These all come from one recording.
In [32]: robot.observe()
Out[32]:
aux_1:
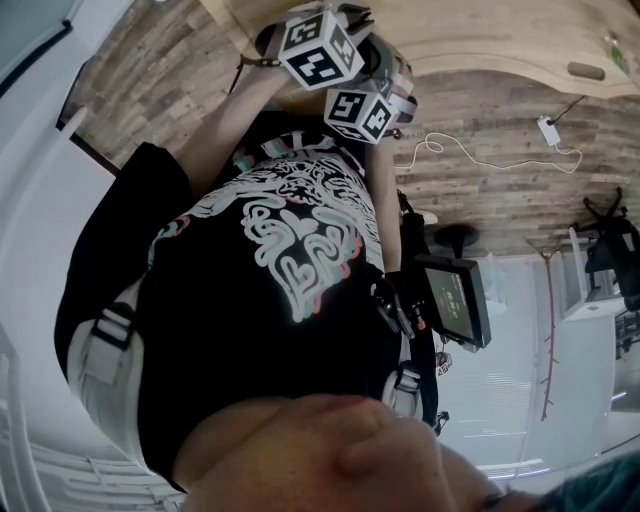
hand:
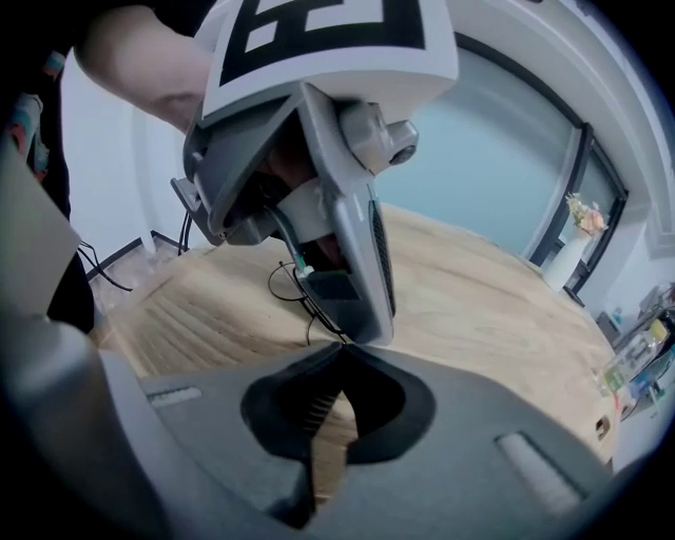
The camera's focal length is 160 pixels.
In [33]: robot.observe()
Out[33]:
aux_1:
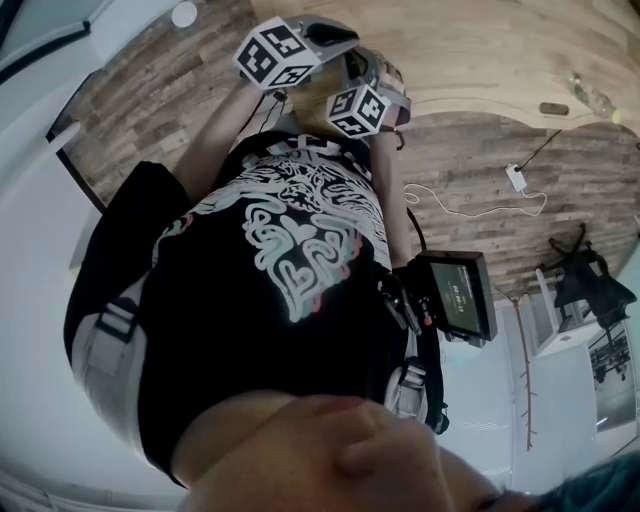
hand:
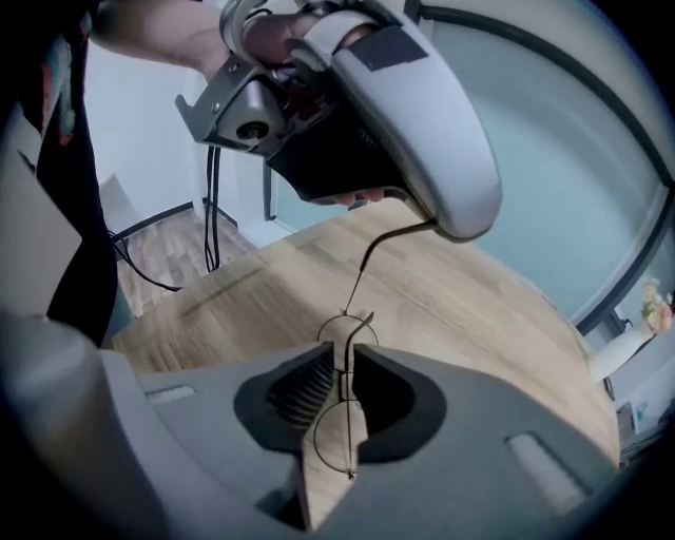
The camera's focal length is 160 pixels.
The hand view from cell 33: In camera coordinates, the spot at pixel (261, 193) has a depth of 135.1 cm.
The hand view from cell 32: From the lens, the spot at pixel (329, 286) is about 8.5 cm away.
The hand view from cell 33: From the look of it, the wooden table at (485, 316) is 20.3 cm from the camera.
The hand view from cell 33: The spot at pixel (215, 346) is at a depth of 11.6 cm.
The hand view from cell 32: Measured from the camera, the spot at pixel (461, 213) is 81.5 cm away.
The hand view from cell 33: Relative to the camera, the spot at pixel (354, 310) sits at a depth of 17.7 cm.
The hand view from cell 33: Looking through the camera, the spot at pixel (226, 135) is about 7.4 cm away.
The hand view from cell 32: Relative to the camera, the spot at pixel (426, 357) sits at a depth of 11.9 cm.
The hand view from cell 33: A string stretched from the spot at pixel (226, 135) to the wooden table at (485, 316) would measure 38.0 cm.
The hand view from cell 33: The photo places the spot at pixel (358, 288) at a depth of 20.2 cm.
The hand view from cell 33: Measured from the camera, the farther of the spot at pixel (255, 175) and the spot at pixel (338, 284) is the spot at pixel (255, 175).
